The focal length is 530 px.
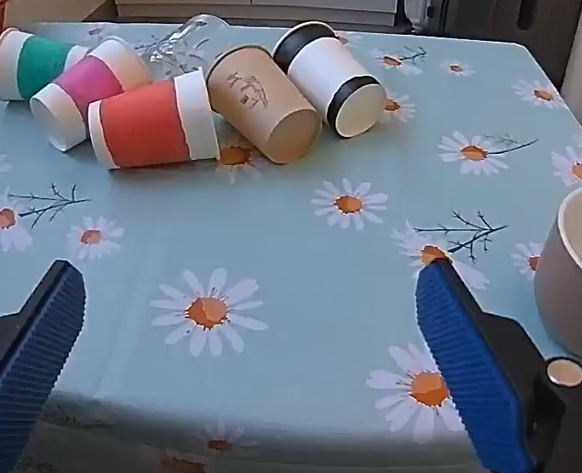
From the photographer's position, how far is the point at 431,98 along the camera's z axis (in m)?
0.491

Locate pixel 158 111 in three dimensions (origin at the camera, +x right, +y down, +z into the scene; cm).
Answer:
(-9.4, -8.8, 35.4)

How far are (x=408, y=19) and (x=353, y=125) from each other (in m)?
1.436

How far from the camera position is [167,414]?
0.253 meters

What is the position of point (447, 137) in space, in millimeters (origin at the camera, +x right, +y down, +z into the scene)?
(138, -83, 439)

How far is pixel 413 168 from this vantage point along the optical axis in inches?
16.03

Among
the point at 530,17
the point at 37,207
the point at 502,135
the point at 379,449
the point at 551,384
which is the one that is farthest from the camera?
the point at 530,17

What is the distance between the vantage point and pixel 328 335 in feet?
0.961

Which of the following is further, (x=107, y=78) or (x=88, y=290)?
(x=107, y=78)

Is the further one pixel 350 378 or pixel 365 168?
pixel 365 168

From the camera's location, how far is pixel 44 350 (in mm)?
90

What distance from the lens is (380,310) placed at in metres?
0.306

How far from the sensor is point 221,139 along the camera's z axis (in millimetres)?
428

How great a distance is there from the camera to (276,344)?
0.287 meters

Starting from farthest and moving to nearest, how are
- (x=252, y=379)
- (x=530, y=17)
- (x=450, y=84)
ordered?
1. (x=530, y=17)
2. (x=450, y=84)
3. (x=252, y=379)

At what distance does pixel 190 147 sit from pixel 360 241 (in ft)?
0.453

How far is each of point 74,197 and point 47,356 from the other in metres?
0.303

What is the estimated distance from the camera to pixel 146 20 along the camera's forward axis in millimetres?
1691

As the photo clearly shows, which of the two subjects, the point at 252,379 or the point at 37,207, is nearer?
the point at 252,379

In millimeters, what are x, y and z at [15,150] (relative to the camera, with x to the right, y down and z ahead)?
(-239, -68, 406)

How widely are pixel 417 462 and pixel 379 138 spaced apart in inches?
10.77

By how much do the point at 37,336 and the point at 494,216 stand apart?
0.342 m

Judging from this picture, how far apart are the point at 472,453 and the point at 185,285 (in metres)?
0.194
